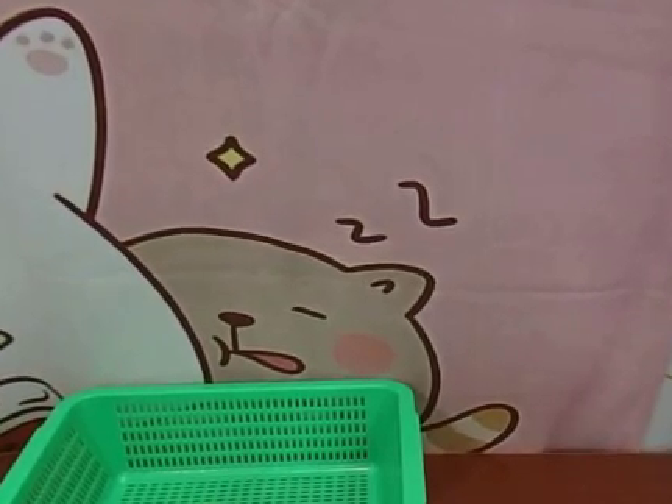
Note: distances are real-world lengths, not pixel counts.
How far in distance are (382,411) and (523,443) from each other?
6.63 inches

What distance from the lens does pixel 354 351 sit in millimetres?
743

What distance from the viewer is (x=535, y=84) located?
58.3cm

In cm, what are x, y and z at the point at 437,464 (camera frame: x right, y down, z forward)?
(10.7, 25.4, 76.3)

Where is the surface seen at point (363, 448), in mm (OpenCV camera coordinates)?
(26, 229, 756)

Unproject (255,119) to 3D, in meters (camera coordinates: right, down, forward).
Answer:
(-0.062, -0.115, 0.641)

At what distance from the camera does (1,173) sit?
0.697 m

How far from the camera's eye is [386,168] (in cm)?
63.5

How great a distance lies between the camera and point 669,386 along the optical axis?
0.714 meters

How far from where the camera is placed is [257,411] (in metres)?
0.751

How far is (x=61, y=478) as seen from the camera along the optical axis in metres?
0.691

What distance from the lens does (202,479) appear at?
76.2 centimetres

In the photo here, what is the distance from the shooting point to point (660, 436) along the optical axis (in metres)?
0.757
